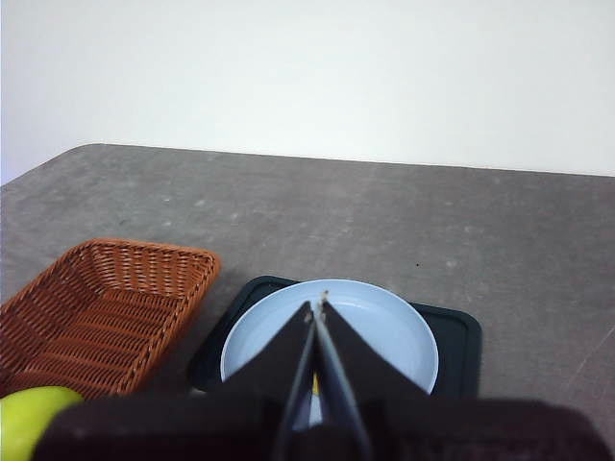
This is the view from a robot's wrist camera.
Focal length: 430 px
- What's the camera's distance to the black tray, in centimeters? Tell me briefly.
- About 44cm from the camera.
